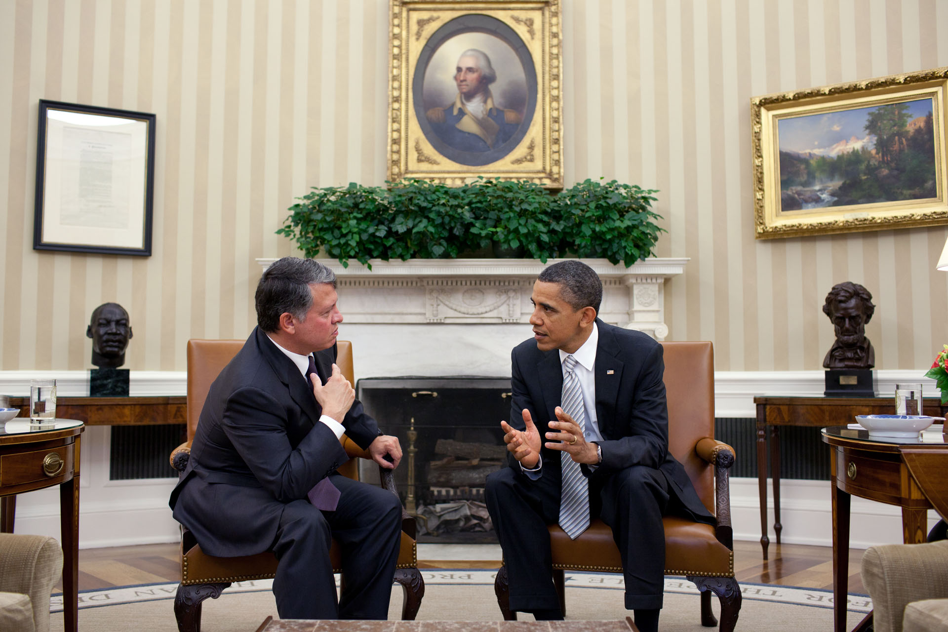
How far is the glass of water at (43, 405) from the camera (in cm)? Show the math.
Edges: (42, 379), (42, 425)
Physical size ≈ 16.1 cm
Apparent size = 425 - 379 = 46 px
Focal length ≈ 710 px
Depth = focal length * physical size / apparent size = 710 * 16.1 / 46 = 248.5 cm
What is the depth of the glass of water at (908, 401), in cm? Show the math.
Edges: (908, 384), (908, 415)
Physical size ≈ 10.8 cm
Apparent size = 415 - 384 = 31 px
Depth = focal length * physical size / apparent size = 710 * 10.8 / 31 = 247.4 cm
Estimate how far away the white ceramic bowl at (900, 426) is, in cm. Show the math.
Edges: (855, 416), (944, 418)
Physical size ≈ 28.2 cm
Apparent size = sqrt((944 - 855)^2 + (418 - 416)^2) = 89 px
Depth = focal length * physical size / apparent size = 710 * 28.2 / 89 = 225.0 cm
